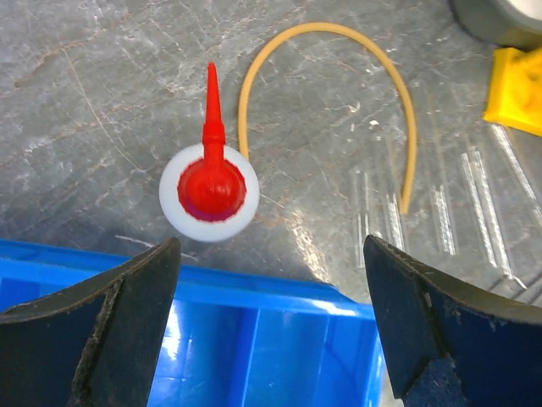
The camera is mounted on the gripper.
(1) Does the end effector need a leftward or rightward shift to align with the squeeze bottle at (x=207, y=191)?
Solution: Left, no doubt.
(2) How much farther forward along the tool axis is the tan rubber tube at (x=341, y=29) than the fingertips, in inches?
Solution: 9.6 in more.
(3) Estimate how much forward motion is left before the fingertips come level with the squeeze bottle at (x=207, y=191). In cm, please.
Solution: Roughly 1.9 cm ahead of the tips.
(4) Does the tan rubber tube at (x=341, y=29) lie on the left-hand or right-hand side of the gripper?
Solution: Right, judging by the image.
